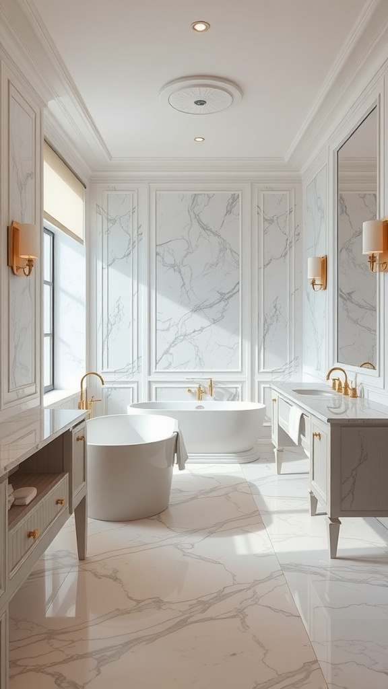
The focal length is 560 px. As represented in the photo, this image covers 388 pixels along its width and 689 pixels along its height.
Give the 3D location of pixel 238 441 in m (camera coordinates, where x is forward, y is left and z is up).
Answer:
(4.74, -0.37, -0.82)

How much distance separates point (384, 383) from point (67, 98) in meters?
2.71

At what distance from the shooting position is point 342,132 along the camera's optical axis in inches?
155

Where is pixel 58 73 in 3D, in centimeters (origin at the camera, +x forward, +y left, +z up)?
(333, 81, 162)

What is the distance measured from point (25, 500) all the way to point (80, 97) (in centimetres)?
289

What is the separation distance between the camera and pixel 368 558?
277 centimetres

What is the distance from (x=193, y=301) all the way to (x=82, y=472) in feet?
9.60

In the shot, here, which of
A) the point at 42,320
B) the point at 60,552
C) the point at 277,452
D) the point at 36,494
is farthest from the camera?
the point at 277,452

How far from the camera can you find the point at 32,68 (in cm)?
315

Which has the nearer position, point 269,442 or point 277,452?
point 277,452

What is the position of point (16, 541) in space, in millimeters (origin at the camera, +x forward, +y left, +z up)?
(1739, 552, -612)

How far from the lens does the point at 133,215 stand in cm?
541

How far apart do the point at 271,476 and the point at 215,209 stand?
102 inches

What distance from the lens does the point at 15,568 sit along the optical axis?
67.3 inches

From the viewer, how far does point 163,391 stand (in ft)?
17.9

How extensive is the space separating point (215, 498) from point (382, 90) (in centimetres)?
270

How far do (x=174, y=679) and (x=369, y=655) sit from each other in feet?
2.22

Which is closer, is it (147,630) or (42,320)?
(147,630)

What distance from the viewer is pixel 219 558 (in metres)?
2.78

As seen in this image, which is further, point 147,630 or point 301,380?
point 301,380

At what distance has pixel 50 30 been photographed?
2.98 meters

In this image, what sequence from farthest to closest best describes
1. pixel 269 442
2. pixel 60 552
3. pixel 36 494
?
pixel 269 442 > pixel 60 552 > pixel 36 494

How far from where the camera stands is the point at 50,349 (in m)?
5.10
